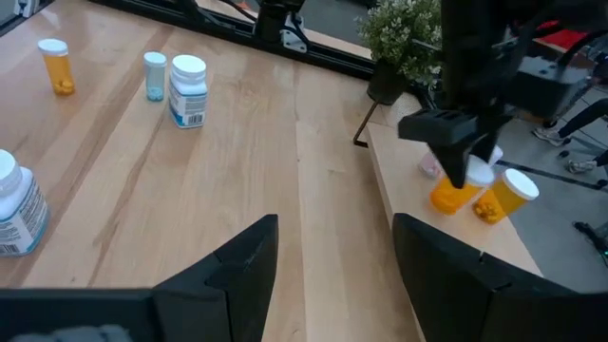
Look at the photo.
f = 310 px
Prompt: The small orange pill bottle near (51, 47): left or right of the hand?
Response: left

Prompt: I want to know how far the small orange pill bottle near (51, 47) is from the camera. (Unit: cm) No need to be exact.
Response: 34 cm

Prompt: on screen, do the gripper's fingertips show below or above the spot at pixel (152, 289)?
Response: above

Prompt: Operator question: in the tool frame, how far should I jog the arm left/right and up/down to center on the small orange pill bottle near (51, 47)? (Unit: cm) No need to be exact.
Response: 30 cm to the left, 7 cm up

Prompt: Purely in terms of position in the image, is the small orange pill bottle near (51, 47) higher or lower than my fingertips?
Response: higher

